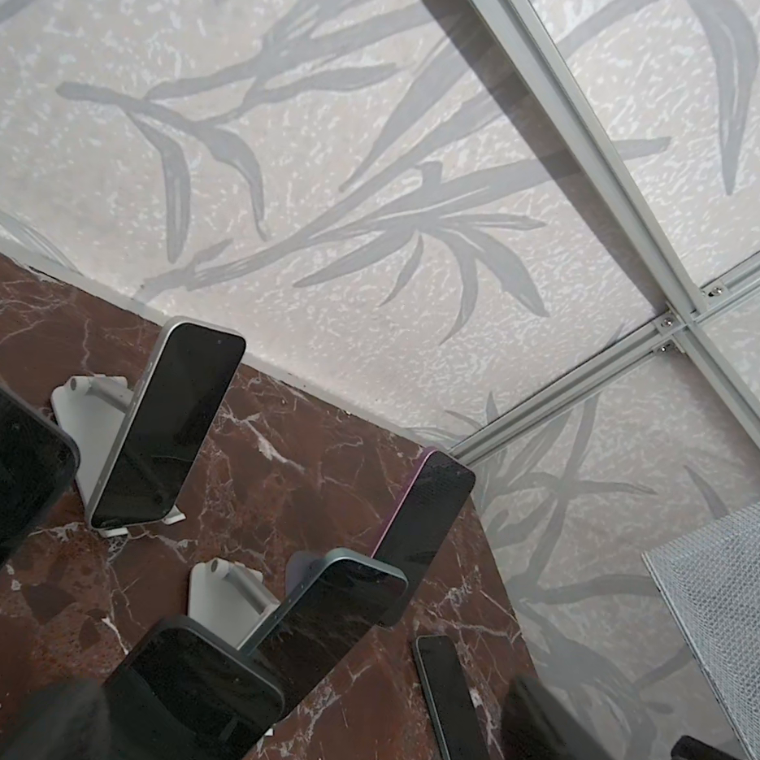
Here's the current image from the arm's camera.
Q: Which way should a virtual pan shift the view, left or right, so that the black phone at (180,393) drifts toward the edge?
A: right
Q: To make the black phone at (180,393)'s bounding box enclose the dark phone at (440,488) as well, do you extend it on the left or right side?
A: right
